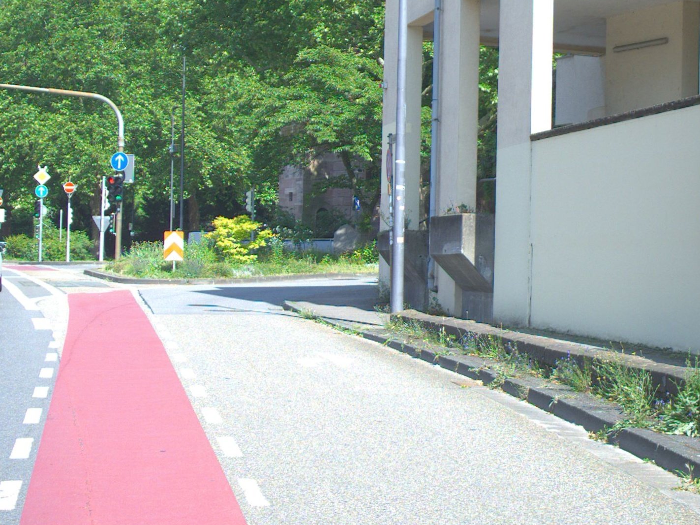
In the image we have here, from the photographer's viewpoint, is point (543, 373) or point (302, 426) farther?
point (543, 373)

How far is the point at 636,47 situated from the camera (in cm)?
3014

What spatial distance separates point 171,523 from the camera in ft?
29.1

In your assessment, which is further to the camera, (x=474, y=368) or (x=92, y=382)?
(x=474, y=368)

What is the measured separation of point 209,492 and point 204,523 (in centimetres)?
95

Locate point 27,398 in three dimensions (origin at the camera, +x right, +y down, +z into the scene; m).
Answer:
(-2.87, 1.21, 15.05)

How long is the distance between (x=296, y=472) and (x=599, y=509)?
7.22ft

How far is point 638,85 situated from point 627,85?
1.10ft

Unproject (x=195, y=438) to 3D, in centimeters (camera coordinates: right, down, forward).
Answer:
(-114, 128, 1238)

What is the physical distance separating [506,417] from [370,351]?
288 inches

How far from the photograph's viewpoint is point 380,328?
2470cm

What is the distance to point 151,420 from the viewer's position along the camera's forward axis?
13.5 m

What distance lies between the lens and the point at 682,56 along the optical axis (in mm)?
28852

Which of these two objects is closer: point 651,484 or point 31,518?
point 31,518

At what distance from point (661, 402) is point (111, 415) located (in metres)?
4.46

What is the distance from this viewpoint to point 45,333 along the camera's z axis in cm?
2365

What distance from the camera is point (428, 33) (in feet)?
103

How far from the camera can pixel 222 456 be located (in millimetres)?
11396

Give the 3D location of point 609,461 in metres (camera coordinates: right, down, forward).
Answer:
(1.75, 1.33, 11.34)

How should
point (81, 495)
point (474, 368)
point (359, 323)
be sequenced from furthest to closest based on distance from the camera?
point (359, 323), point (474, 368), point (81, 495)

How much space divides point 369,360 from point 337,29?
42.0 meters

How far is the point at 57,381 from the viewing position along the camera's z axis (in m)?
16.8

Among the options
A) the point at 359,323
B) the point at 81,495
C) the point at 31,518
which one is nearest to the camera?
the point at 31,518
